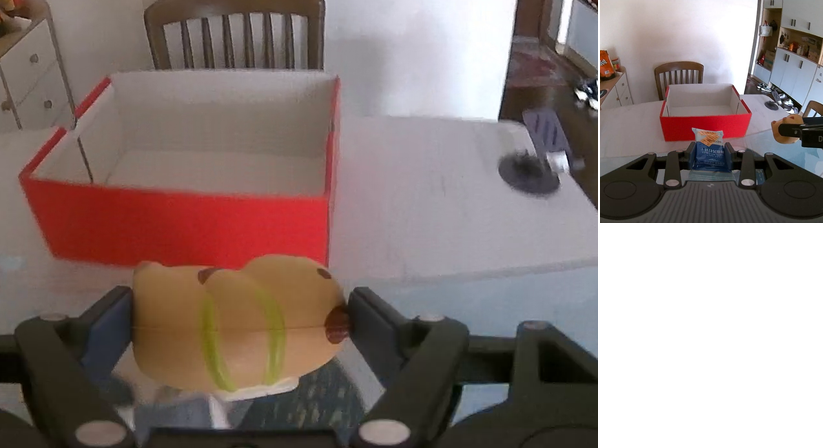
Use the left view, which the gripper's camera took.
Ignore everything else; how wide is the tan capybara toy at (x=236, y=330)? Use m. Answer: That'd be about 0.035 m.
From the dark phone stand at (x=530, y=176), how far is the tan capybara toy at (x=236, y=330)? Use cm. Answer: It comes to 52.1 cm.
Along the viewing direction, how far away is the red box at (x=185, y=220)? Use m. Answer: It's roughly 0.389 m from the lens.
